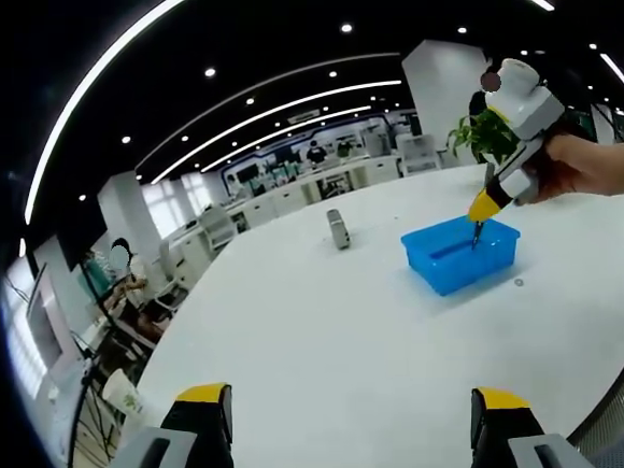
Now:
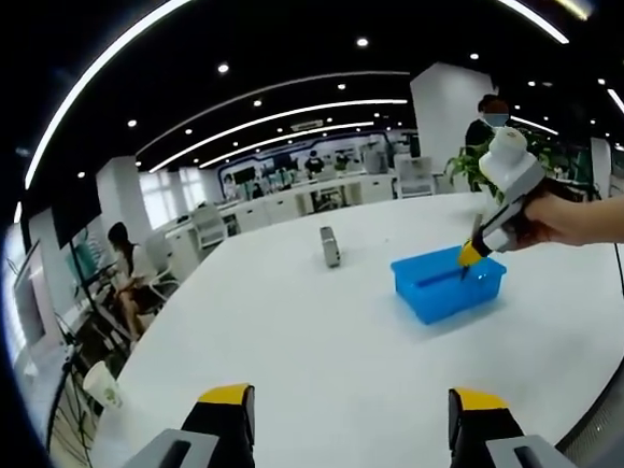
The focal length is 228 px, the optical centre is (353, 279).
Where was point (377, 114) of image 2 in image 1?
[373, 98]
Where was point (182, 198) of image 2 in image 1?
[188, 204]
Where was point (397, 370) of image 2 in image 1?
[416, 346]
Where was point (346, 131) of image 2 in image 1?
[344, 118]
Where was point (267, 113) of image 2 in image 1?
[262, 109]
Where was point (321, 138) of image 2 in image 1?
[319, 127]
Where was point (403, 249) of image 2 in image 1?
[413, 223]
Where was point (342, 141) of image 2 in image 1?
[342, 128]
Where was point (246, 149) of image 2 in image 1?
[246, 147]
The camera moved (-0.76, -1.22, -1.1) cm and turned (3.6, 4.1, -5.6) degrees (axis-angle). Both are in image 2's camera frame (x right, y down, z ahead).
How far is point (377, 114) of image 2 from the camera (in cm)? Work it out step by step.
Same point in image 1: (373, 98)
Lens distortion: too large to triangulate
Depth by eye ≈ 430.8 cm
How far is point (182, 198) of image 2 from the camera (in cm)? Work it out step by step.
Same point in image 1: (188, 204)
Lens distortion: too large to triangulate
Depth by eye ≈ 414.8 cm
